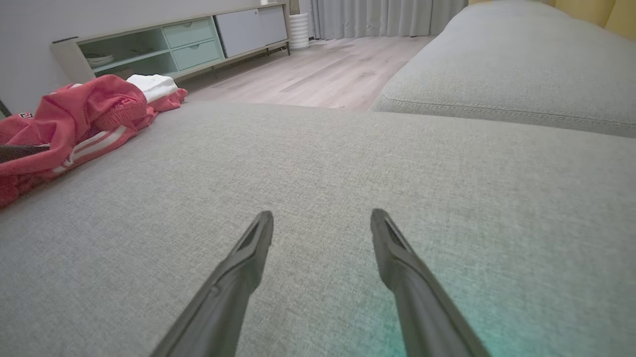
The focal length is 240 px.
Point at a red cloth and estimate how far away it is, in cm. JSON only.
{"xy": [96, 113], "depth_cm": 25.4}
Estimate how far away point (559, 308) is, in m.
0.092
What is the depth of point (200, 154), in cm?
23.4
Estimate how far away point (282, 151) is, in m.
0.218
